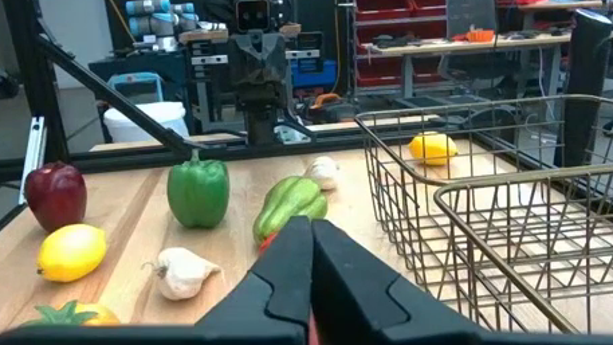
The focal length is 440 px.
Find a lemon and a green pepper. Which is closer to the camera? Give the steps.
Lemon: pixel (71, 255), depth ≈ 42.3 cm
Green pepper: pixel (199, 185), depth ≈ 49.4 cm
Comparison: 42.3 < 49.4
Closer: lemon
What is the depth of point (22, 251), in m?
0.505
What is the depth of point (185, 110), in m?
2.782
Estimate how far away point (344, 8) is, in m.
4.400
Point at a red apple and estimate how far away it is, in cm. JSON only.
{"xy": [57, 192], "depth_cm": 52.1}
